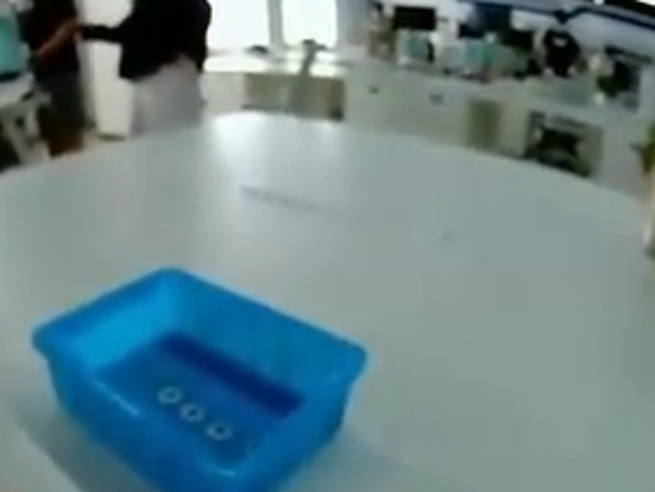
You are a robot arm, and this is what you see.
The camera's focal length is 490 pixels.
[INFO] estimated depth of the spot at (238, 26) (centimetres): 507
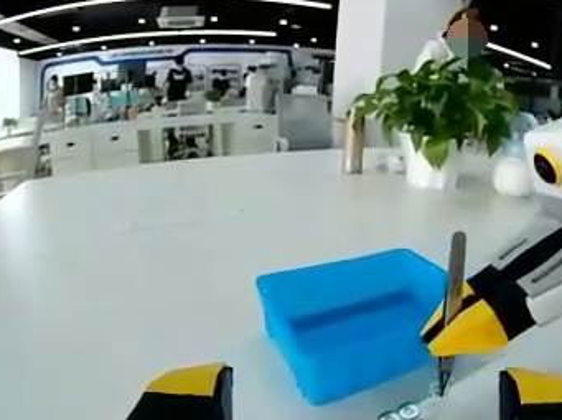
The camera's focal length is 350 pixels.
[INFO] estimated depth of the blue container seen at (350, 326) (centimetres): 31
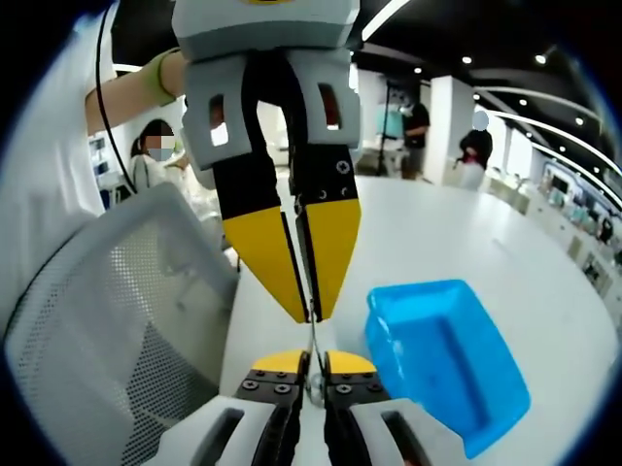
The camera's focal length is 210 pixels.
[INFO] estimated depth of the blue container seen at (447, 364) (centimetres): 15
